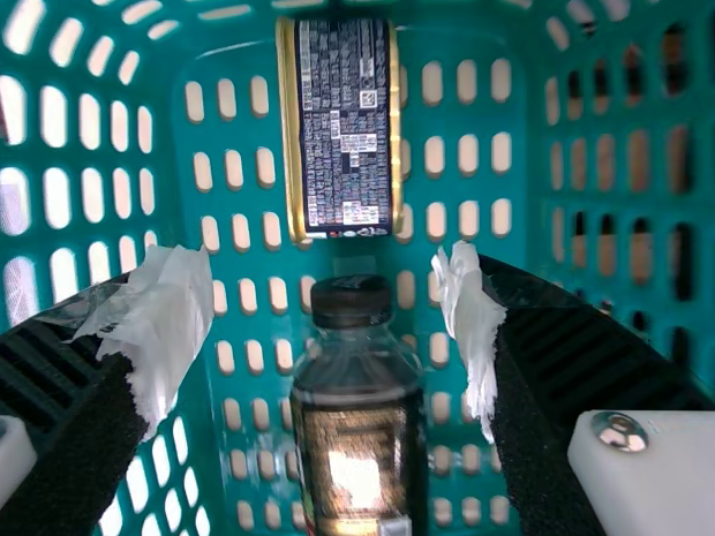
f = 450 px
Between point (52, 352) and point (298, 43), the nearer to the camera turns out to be point (52, 352).
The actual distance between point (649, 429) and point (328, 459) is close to 160 mm.
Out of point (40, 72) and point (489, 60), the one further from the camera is point (489, 60).
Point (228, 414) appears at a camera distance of 276 mm.
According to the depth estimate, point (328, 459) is 204 mm from the camera.
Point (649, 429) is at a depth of 67 mm.
